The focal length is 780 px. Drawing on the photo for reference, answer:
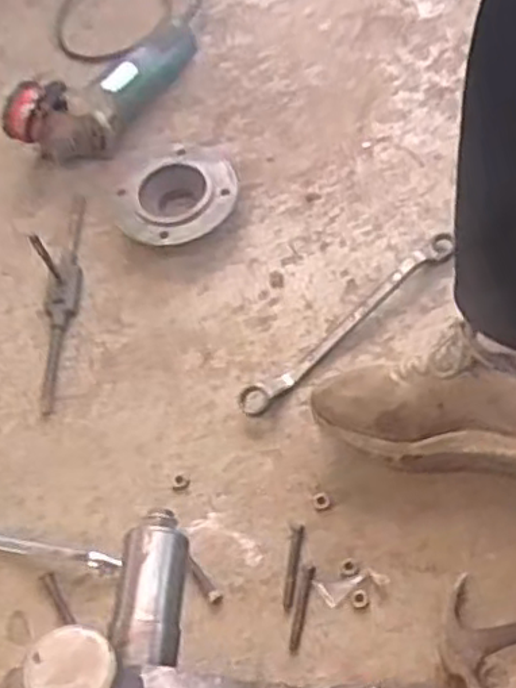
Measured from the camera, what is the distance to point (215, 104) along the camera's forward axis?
112.1 cm

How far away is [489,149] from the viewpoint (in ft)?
1.870

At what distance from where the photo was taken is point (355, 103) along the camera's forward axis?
3.552ft

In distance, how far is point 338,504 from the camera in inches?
30.70

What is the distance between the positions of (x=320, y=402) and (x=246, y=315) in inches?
8.08

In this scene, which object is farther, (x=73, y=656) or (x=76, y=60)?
(x=76, y=60)

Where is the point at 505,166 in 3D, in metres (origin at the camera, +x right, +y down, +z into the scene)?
(0.176, -0.121, 0.563)

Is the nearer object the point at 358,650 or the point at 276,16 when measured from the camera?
the point at 358,650

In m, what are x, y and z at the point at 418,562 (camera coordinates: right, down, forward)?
(0.158, 0.215, 0.730)

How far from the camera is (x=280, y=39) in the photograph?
1.166 metres

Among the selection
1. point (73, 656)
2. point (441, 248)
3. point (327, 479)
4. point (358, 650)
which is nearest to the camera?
point (73, 656)

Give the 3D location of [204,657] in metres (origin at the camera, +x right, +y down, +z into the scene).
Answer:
(-0.053, 0.299, 0.711)

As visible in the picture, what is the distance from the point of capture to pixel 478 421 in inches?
28.55

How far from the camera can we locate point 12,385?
936 mm

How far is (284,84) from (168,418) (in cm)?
50.6

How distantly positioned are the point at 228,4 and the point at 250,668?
0.932m

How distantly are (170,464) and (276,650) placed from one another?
0.236 m

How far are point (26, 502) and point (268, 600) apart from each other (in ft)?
0.937

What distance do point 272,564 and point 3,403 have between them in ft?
1.220

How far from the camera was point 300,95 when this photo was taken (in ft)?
3.646

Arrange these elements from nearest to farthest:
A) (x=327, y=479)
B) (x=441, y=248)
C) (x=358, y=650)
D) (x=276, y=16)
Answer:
(x=358, y=650), (x=327, y=479), (x=441, y=248), (x=276, y=16)

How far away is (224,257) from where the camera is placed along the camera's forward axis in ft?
3.241

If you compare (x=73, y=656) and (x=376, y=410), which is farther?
(x=376, y=410)
